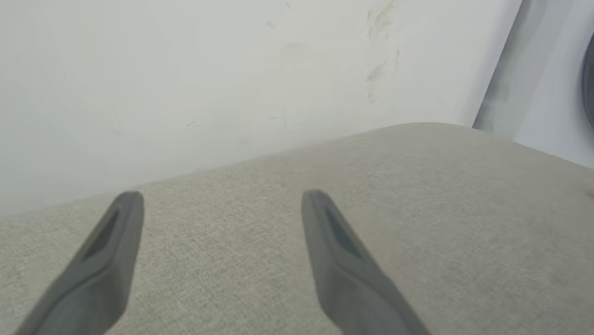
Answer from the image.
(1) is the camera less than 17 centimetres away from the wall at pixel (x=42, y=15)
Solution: no
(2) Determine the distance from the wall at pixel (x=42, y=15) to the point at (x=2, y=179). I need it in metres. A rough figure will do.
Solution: Around 0.16 metres, point to point.
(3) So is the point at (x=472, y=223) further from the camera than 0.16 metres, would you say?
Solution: yes
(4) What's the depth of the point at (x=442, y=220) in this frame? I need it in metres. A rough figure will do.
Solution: Close to 0.31 metres.
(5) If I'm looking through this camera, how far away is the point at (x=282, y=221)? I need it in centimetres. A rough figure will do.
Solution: Its depth is about 27 centimetres.
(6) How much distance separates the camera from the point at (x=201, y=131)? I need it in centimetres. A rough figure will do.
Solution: Somewhere near 51 centimetres.
